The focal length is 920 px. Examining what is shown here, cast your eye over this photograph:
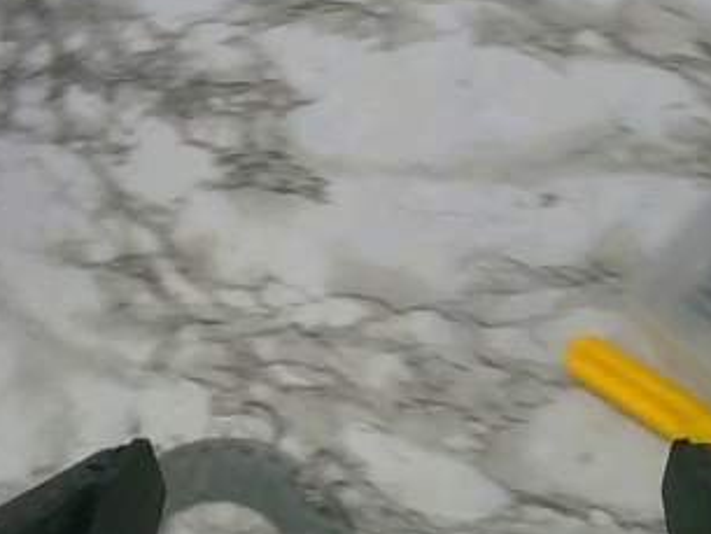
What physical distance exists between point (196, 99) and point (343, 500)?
22.6cm

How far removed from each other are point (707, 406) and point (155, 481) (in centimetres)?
22.9

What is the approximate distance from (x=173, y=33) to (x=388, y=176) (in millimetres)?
164

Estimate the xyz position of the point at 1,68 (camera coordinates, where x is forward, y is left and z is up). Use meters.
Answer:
(0.552, 0.201, 0.112)

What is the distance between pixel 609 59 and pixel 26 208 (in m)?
0.308

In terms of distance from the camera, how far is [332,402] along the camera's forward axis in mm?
387

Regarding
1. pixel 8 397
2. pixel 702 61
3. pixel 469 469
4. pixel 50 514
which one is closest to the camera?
pixel 50 514

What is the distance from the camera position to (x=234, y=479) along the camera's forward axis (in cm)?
39.2

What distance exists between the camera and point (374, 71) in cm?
44.5

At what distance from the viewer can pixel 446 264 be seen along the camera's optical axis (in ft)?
1.280

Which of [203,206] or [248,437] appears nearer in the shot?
[248,437]

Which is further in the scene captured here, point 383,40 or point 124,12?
point 124,12

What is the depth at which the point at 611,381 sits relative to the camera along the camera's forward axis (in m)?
0.328

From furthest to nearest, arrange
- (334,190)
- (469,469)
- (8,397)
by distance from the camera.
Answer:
(8,397)
(334,190)
(469,469)

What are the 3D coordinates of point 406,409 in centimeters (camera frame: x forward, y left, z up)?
(37.2, -2.2, -5.9)

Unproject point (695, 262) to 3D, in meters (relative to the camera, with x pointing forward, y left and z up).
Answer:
(0.309, -0.118, 0.002)

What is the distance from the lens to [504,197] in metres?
0.391

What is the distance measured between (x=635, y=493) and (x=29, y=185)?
0.354 metres

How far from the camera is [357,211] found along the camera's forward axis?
0.418 meters

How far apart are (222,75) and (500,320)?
20.6 cm

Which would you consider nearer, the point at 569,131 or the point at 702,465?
the point at 702,465

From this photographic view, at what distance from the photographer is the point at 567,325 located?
358 millimetres

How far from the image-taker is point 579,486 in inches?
13.09
